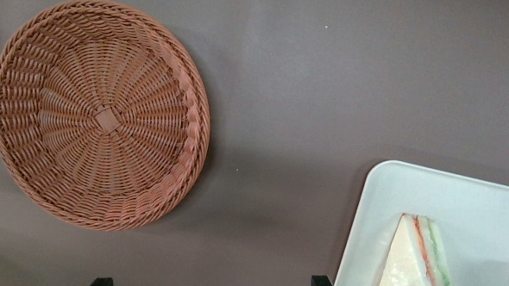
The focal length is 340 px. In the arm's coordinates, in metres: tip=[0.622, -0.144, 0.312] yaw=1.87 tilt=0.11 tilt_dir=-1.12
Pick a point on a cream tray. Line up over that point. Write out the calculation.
Cream tray: pixel (474, 197)
Going straight down, the gripper lands at: (248, 156)
Error right in the image ~ 0.304 m
Error up in the image ~ -0.054 m
Image right, in the arm's axes = (cos(yaw), sin(yaw)) = (cos(1.87), sin(1.87)) = (-0.295, 0.956)
Image up, in the arm's axes = (-sin(yaw), cos(yaw)) = (-0.956, -0.295)
Move = error right * image right + error up * image up = 0.304 * (-0.295, 0.956) + (-0.054) * (-0.956, -0.295) = (-0.038, 0.307) m
Goal = tip + move = (0.622, -0.144) + (-0.038, 0.307) = (0.584, 0.163) m
Distance to move = sqrt((-0.038)**2 + 0.307**2) = 0.309 m
Lined up before moving (within 0.02 m)? 0.309 >= 0.02, so no
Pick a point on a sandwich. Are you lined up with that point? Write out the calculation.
Sandwich: pixel (413, 275)
Going straight down, the gripper lands at: (248, 156)
Error right in the image ~ 0.213 m
Error up in the image ~ -0.142 m
Image right, in the arm's axes = (cos(yaw), sin(yaw)) = (cos(1.87), sin(1.87)) = (-0.295, 0.956)
Image up, in the arm's axes = (-sin(yaw), cos(yaw)) = (-0.956, -0.295)
Move = error right * image right + error up * image up = 0.213 * (-0.295, 0.956) + (-0.142) * (-0.956, -0.295) = (0.073, 0.246) m
Goal = tip + move = (0.622, -0.144) + (0.073, 0.246) = (0.695, 0.102) m
Distance to move = sqrt(0.073**2 + 0.246**2) = 0.257 m
Lined up (within 0.02 m)? 0.257 >= 0.02, so no
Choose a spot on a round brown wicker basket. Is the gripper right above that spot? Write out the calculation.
Round brown wicker basket: pixel (99, 151)
Going straight down, the gripper lands at: (248, 156)
Error right in the image ~ -0.210 m
Error up in the image ~ 0.007 m
Image right, in the arm's axes = (cos(yaw), sin(yaw)) = (cos(1.87), sin(1.87)) = (-0.295, 0.956)
Image up, in the arm's axes = (-sin(yaw), cos(yaw)) = (-0.956, -0.295)
Move = error right * image right + error up * image up = -0.210 * (-0.295, 0.956) + 0.007 * (-0.956, -0.295) = (0.055, -0.203) m
Goal = tip + move = (0.622, -0.144) + (0.055, -0.203) = (0.677, -0.347) m
Distance to move = sqrt(0.055**2 + (-0.203)**2) = 0.210 m
Lined up (within 0.02 m)? 0.210 >= 0.02, so no
